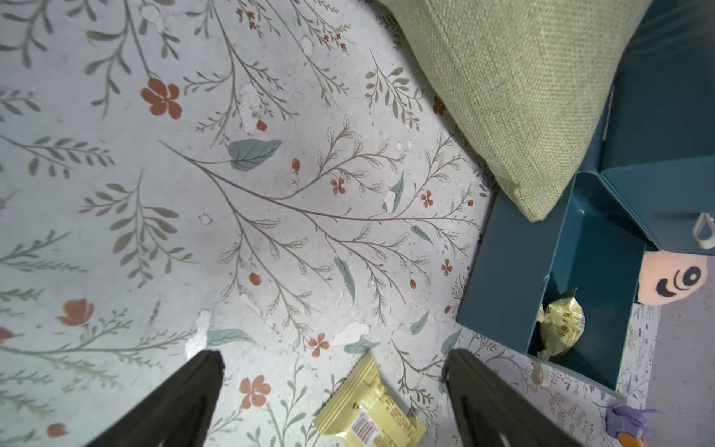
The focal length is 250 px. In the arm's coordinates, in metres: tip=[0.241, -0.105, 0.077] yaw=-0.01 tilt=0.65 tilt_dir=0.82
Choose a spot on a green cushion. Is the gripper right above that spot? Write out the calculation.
Green cushion: at (520, 61)
Spot straight below the gripper: (288, 305)
Error right in the picture ~ 0.098 m
Error up in the picture ~ 0.126 m
Picture right, in the arm's axes = (cos(yaw), sin(yaw)) = (cos(-0.01), sin(-0.01)) = (1.000, -0.010)
Picture up, in the arm's axes = (-sin(yaw), cos(yaw)) = (0.010, 1.000)
Move = error right * picture right + error up * picture up = 0.098 * (1.000, -0.010) + 0.126 * (0.010, 1.000) = (0.099, 0.125) m
Target = tip + move = (0.241, -0.105) + (0.099, 0.125) = (0.340, 0.020) m
Distance to move = sqrt(0.099**2 + 0.125**2) = 0.159 m
Lined up (within 0.02 m)? 0.159 >= 0.02, so no
